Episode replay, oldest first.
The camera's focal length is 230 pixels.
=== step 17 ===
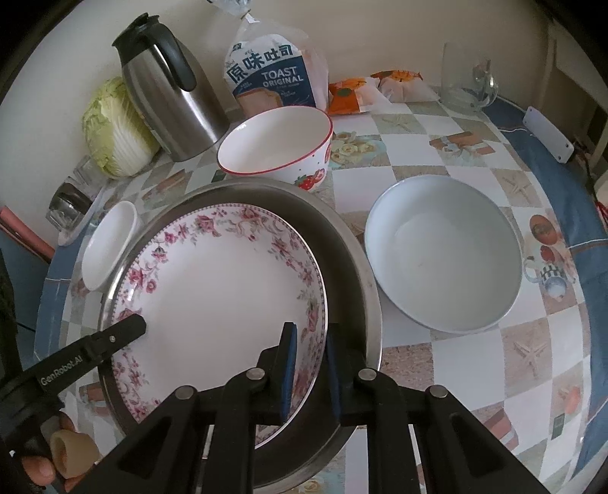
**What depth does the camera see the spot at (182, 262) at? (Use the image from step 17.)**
around 0.182 metres

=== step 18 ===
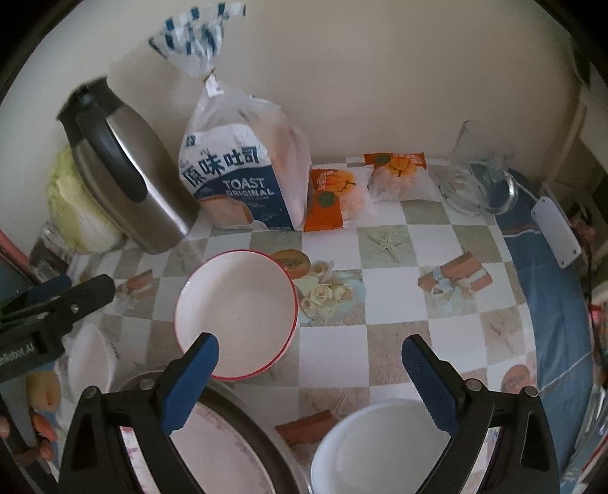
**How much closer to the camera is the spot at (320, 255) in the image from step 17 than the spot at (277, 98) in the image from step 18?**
0.125 metres

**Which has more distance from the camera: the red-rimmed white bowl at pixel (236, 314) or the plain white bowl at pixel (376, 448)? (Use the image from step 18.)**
the red-rimmed white bowl

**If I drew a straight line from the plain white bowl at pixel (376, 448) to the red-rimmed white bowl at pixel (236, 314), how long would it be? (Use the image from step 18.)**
around 0.189 metres

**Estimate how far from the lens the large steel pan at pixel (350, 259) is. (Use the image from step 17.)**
around 0.127 metres

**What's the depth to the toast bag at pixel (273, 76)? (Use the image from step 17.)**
around 0.222 metres

